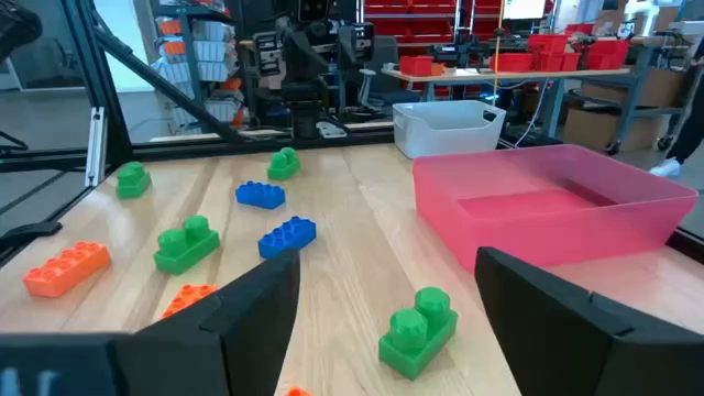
If this photo were flipped left to right, would the orange block at pixel (52, 279) appear to the right or left of the blue block at pixel (292, 235)?
right
If the image were flipped only top to bottom, which side of the blue block at pixel (292, 235) would the green block at pixel (424, 325) be on, left or right?
right
Which side of the photo is the orange block at pixel (52, 279) on, left or right?
left
After rotating the image 180 degrees, would the blue block at pixel (292, 235) be shown lower than the green block at pixel (424, 325)?
yes
